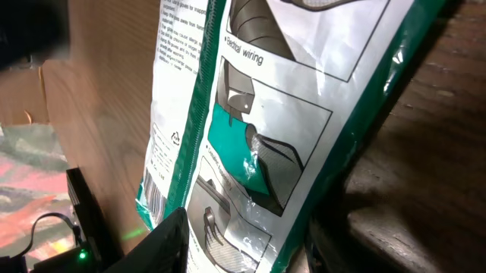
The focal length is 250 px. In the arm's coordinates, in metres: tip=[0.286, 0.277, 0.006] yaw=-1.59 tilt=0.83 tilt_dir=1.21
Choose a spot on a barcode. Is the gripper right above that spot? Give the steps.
Barcode: at (156, 199)
Spot straight below the gripper: (240, 225)
Offset right in the picture ≈ -0.084 m
Offset up in the picture ≈ -0.019 m (as if seen from straight overhead; perspective puts the point's pixel above the landing spot)
Picture right, in the arm's axes = (cos(yaw), sin(yaw)) = (cos(-1.59), sin(-1.59)) = (-0.019, -1.000)
Picture up, in the arm's axes = (-sin(yaw), cos(yaw)) = (1.000, -0.019)
Move = offset right × picture right + offset up × picture up = -0.084 × (-0.019, -1.000) + (-0.019) × (1.000, -0.019) = (-0.017, 0.084) m
Target = tip + move = (0.286, 0.277) + (-0.017, 0.084) = (0.269, 0.361) m
Distance to move = √((-0.017)² + 0.084²) = 0.086 m
Lined up (within 0.02 m)? 0.086 ≥ 0.02, so no
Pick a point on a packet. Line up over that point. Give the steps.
Packet: at (277, 70)
Spot straight below the gripper: (240, 225)
Offset right in the picture ≈ 0.017 m
Offset up in the picture ≈ 0.057 m
Picture right, in the arm's axes = (cos(yaw), sin(yaw)) = (cos(-1.59), sin(-1.59)) = (-0.019, -1.000)
Picture up, in the arm's axes = (-sin(yaw), cos(yaw)) = (1.000, -0.019)
Move = offset right × picture right + offset up × picture up = 0.017 × (-0.019, -1.000) + 0.057 × (1.000, -0.019) = (0.057, -0.018) m
Target = tip + move = (0.286, 0.277) + (0.057, -0.018) = (0.343, 0.259) m
Distance to move = √(0.057² + (-0.018)²) = 0.060 m
Lined up before the move (within 0.02 m)? 0.060 ≥ 0.02, so no
